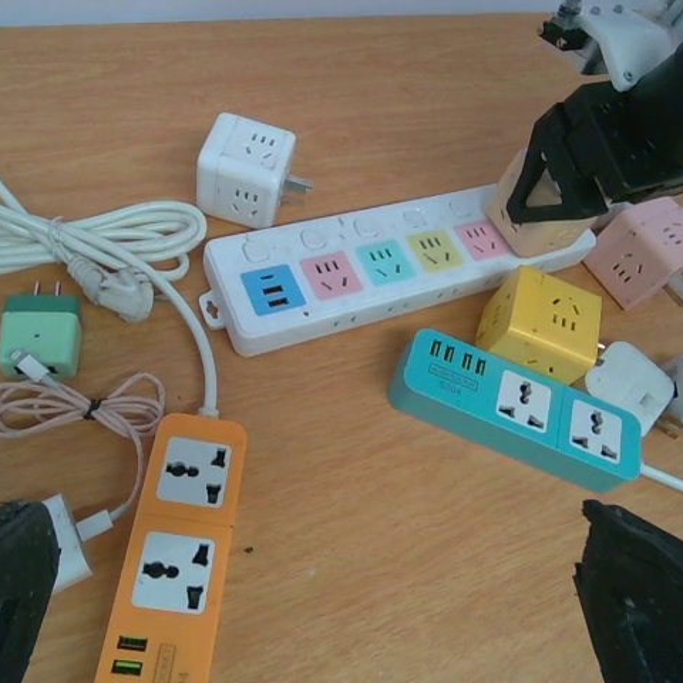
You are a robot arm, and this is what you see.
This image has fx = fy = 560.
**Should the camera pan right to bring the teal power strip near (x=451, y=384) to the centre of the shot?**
Yes.

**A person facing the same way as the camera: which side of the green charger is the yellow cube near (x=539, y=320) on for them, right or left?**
Right.

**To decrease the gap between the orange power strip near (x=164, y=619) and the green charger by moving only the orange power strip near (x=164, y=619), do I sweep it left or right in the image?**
Left.

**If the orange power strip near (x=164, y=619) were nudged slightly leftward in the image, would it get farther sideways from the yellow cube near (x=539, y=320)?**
Yes.

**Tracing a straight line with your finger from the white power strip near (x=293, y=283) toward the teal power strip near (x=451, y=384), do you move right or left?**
Right.

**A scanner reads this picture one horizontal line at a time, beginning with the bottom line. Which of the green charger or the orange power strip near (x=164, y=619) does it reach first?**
The orange power strip.

